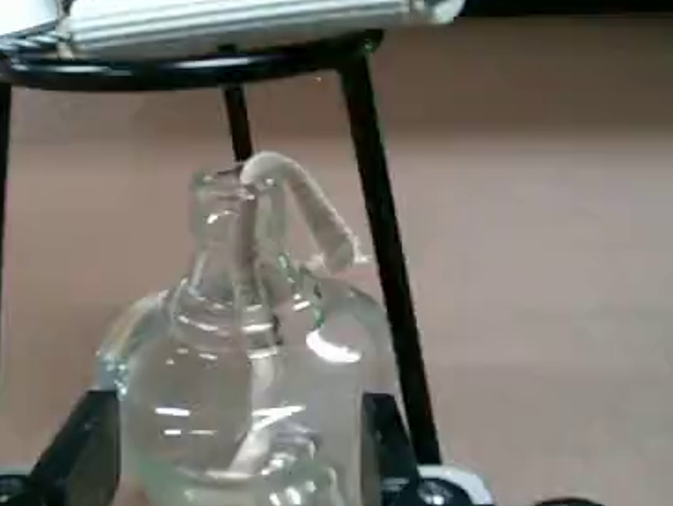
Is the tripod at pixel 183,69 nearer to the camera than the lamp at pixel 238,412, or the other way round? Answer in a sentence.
The tripod is nearer.

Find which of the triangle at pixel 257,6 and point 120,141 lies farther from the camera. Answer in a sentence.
The more distant is point 120,141.

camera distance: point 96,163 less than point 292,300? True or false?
False.

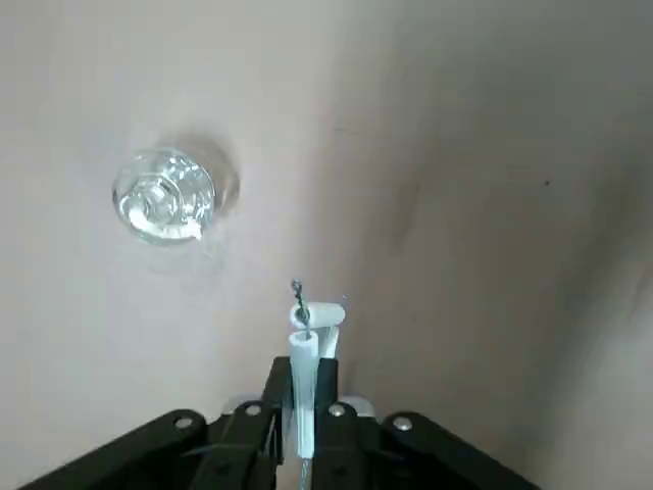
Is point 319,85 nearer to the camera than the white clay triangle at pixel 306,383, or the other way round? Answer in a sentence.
The white clay triangle at pixel 306,383 is nearer.

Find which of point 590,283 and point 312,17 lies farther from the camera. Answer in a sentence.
The more distant is point 590,283.

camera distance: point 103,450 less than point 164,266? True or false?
True.

